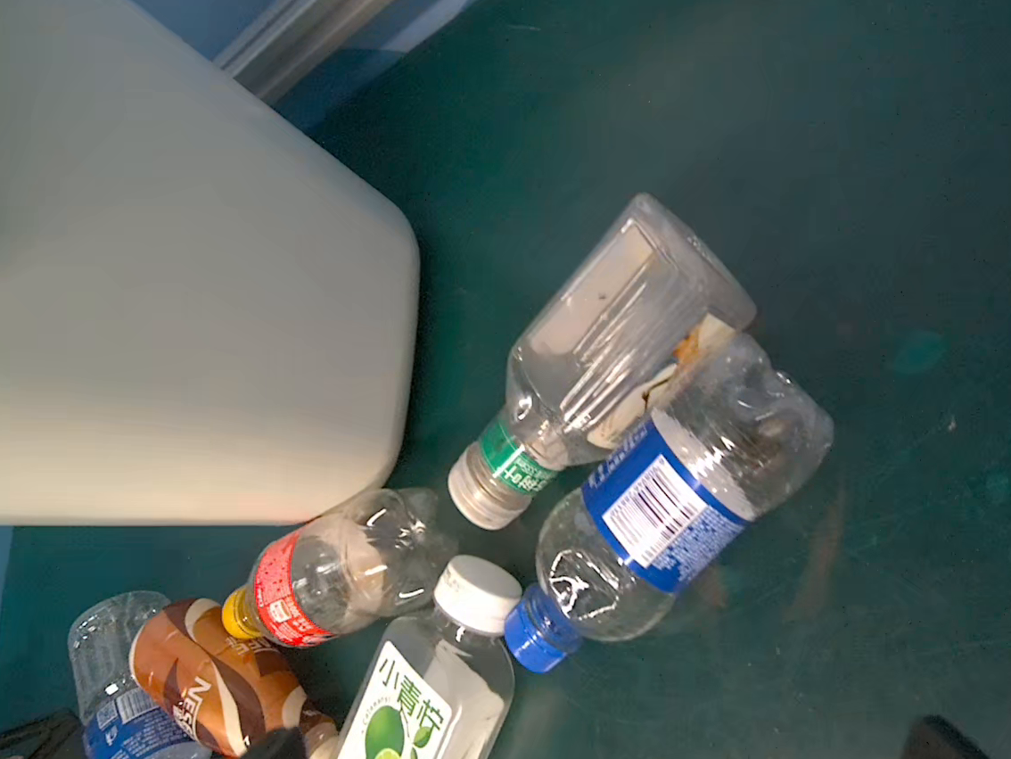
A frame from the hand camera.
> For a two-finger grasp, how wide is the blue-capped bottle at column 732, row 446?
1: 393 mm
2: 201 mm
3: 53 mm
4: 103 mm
3
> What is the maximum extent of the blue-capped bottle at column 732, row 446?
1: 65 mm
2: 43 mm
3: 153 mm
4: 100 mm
3
